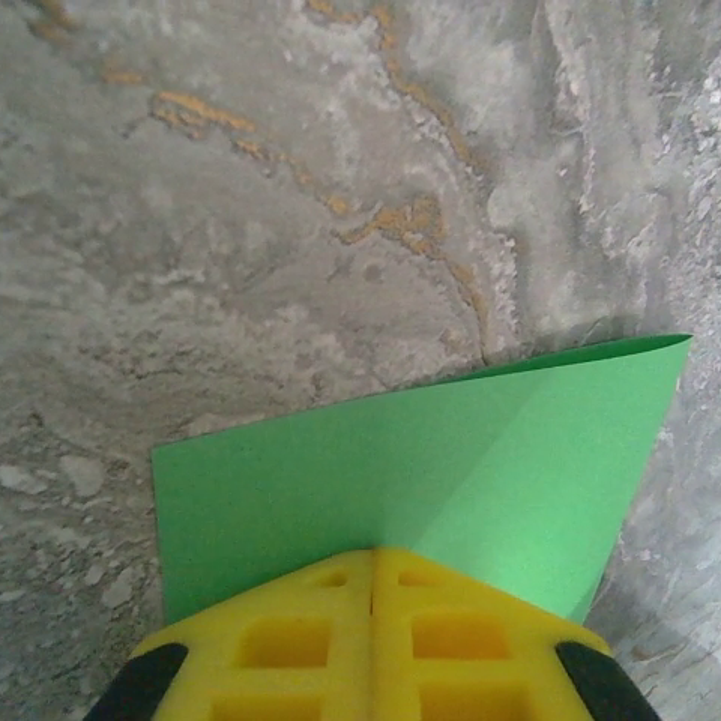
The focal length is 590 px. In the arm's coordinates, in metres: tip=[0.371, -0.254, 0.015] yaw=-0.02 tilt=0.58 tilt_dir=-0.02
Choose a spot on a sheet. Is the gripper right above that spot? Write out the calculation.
Sheet: pixel (472, 466)
Spot straight below the gripper: (365, 580)
Error right in the picture ≈ 0.019 m
Error up in the picture ≈ 0.016 m
Picture right, in the arm's axes = (cos(yaw), sin(yaw)) = (cos(-0.02), sin(-0.02)) = (1.000, -0.020)
Picture up, in the arm's axes = (-sin(yaw), cos(yaw)) = (0.020, 1.000)
Move = error right * picture right + error up * picture up = 0.019 * (1.000, -0.020) + 0.016 * (0.020, 1.000) = (0.019, 0.016) m
Goal = tip + move = (0.371, -0.254) + (0.019, 0.016) = (0.390, -0.238) m
Distance to move = sqrt(0.019^2 + 0.016^2) = 0.025 m
Lined up (within 0.02 m)? 0.025 >= 0.02, so no
